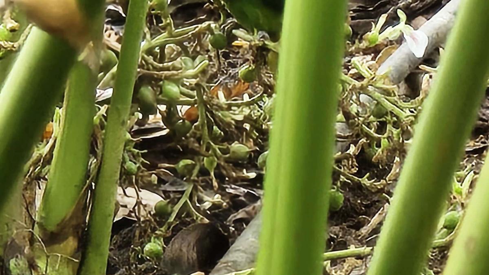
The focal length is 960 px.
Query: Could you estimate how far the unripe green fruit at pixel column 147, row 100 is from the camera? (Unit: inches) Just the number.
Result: 21.6
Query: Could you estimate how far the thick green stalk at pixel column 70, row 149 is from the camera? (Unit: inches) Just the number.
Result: 18.5
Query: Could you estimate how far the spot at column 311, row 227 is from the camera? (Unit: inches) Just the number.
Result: 13.2
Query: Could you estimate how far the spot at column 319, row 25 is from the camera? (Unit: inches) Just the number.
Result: 12.9
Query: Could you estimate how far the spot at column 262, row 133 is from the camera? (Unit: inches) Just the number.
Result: 25.4
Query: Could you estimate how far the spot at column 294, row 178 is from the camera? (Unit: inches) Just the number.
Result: 13.1
